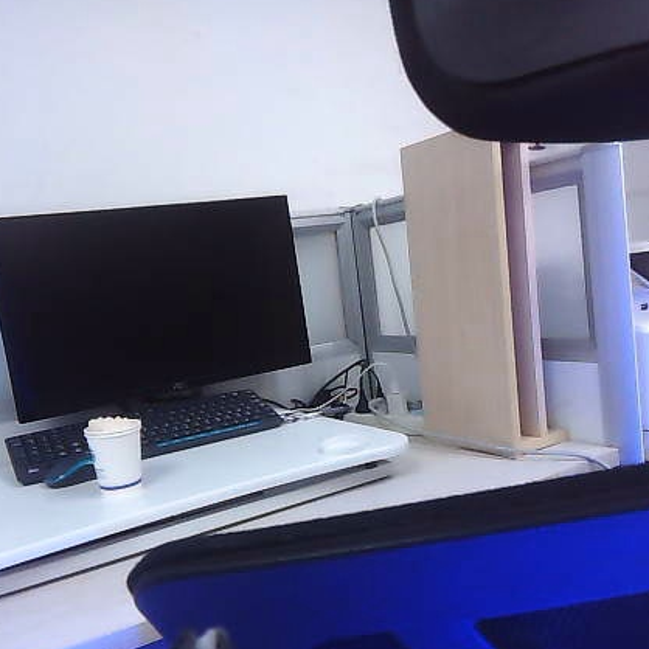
1. For the paper cup to be deleted by the crop, which half of the frame should be trimmed off, left or right? Answer in JSON.
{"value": "left"}
2. To centre the keyboard seen at (x=174, y=424), which direction would be productive to pan, left or right? Answer in JSON.
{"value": "left"}
3. Would a gripper nudging the paper cup straight to the image's vertical midline push it right or left? Answer in JSON.
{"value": "right"}
